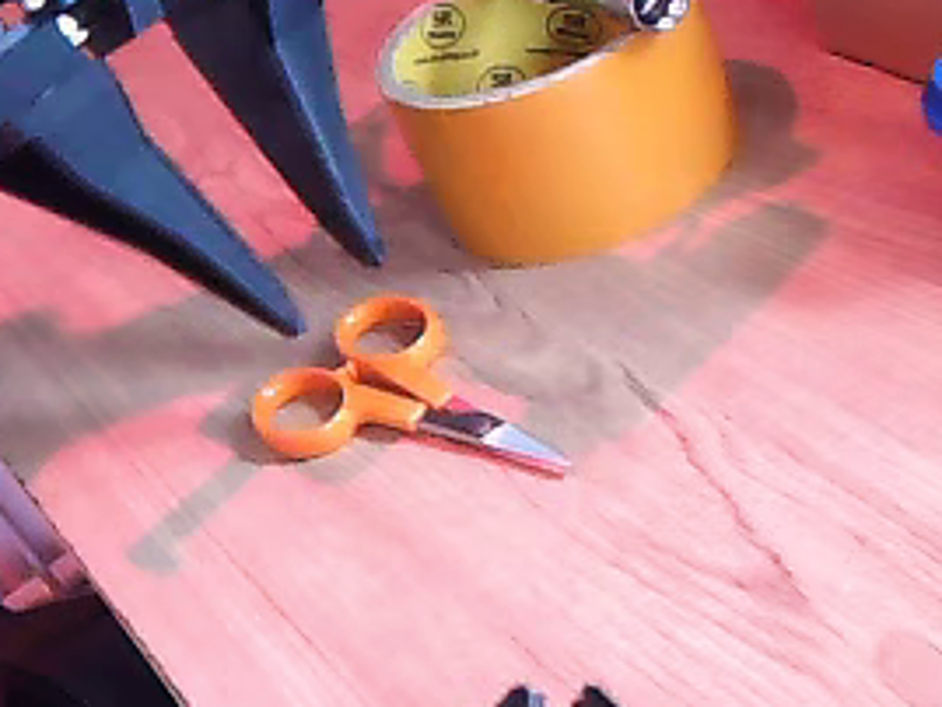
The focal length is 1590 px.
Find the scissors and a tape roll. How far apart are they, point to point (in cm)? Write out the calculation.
Scissors: pixel (386, 386), depth ≈ 38.9 cm
Tape roll: pixel (565, 131), depth ≈ 38.4 cm
Offset in the image plane ≈ 7.6 cm
Depth offset = 38.9 − 38.4 = 0.5 cm
Distance = √(offset in the image plane² + depth offset²) = √(7.6² + 0.5²) = 7.6 cm
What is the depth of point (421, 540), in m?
0.345
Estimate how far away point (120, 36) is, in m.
0.346
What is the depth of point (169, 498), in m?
0.394
